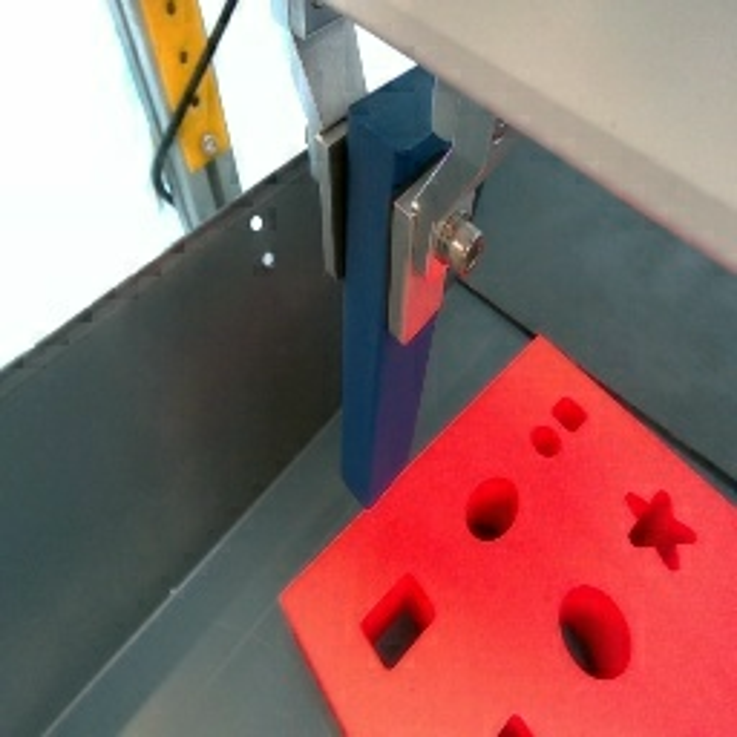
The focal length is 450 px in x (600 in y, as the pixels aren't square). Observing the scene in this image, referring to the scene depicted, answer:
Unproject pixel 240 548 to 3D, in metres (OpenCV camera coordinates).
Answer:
(-0.084, 0.094, 0.313)

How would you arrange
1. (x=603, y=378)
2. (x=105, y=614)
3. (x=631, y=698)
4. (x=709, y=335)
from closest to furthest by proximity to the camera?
1. (x=631, y=698)
2. (x=105, y=614)
3. (x=709, y=335)
4. (x=603, y=378)

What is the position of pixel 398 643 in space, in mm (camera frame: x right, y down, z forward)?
(23, 125, 272)

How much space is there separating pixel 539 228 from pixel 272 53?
0.245 metres

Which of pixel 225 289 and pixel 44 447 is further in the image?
pixel 225 289

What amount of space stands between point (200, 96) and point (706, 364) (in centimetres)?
37.5

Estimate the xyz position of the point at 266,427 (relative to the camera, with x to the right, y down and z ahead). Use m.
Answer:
(-0.067, 0.031, 0.321)

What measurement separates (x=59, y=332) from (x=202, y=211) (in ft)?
0.399

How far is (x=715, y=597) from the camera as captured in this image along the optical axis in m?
0.237

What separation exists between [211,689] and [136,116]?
0.276 meters

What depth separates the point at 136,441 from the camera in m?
0.261

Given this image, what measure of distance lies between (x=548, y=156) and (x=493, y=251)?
0.244ft

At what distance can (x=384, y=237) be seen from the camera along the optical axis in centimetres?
13.7

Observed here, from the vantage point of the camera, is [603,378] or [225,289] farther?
[603,378]

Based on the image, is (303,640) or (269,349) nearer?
(303,640)

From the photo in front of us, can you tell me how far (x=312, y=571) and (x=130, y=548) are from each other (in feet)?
0.376

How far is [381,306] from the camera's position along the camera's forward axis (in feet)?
0.510

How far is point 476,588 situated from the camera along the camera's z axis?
0.245 m

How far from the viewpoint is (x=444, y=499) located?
272 millimetres

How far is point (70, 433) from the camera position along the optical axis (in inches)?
9.26

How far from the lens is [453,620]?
0.237 metres

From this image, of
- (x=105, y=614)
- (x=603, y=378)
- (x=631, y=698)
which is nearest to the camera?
(x=631, y=698)

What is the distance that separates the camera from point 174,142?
28.2 centimetres
